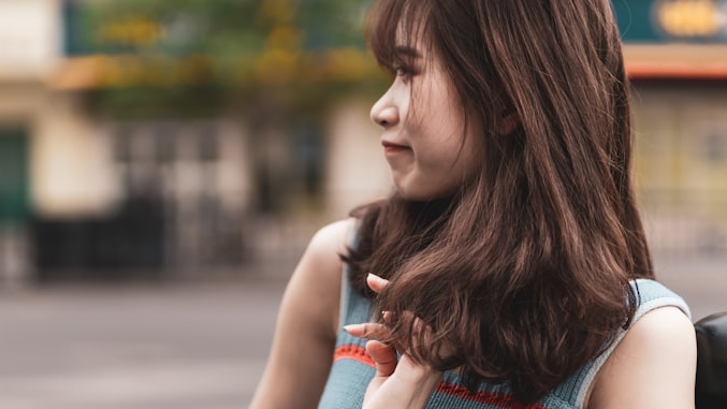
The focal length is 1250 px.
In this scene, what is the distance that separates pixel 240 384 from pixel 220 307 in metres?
5.02

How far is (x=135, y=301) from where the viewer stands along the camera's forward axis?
14.2 metres

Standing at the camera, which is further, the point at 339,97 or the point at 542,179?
the point at 339,97

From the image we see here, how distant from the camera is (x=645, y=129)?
1014 inches

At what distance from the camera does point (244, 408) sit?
25.2ft

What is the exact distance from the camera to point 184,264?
17.1 metres

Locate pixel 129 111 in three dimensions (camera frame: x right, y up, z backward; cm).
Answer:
(-370, 148, -1979)

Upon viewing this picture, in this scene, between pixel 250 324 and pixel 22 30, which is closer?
pixel 250 324

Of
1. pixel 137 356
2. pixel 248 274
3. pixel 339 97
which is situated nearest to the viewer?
pixel 137 356

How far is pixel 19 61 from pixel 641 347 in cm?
2564

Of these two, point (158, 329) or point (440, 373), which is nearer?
point (440, 373)

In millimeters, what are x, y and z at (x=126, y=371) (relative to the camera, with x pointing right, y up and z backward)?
(-1732, -1223, -9093)

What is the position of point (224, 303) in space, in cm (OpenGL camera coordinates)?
(-154, -110, -1388)

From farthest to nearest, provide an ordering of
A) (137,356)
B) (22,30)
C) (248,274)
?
(22,30) > (248,274) > (137,356)

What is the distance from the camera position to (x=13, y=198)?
88.6 feet

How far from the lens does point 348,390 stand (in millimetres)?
1631

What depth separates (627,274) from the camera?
1.60m

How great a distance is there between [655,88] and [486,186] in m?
24.9

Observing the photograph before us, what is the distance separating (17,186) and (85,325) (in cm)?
1601

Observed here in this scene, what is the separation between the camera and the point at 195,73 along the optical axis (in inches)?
722

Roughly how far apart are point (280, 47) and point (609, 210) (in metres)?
16.6

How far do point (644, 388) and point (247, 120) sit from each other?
21992mm

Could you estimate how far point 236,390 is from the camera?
324 inches
